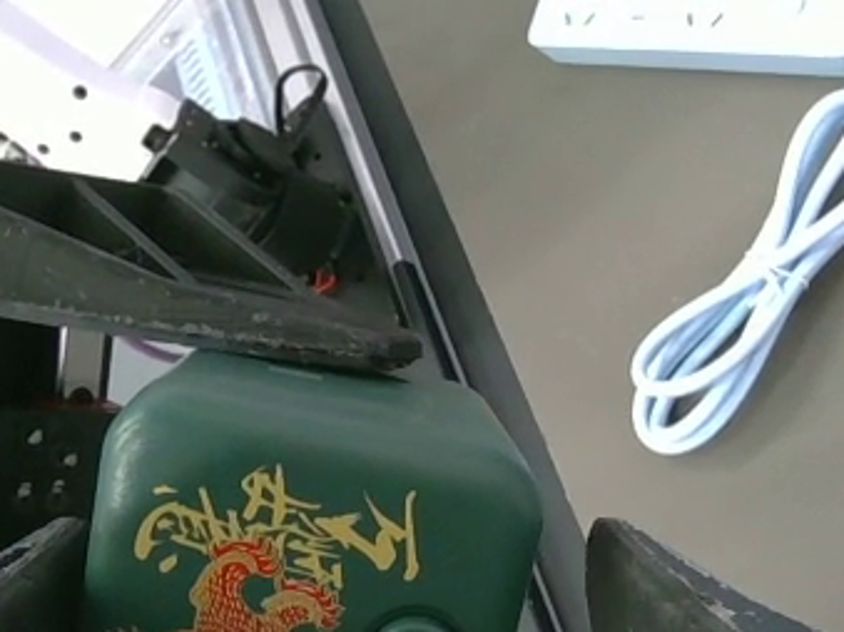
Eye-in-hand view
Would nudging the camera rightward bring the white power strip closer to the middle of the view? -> Yes.
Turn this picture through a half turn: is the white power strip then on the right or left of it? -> Left.
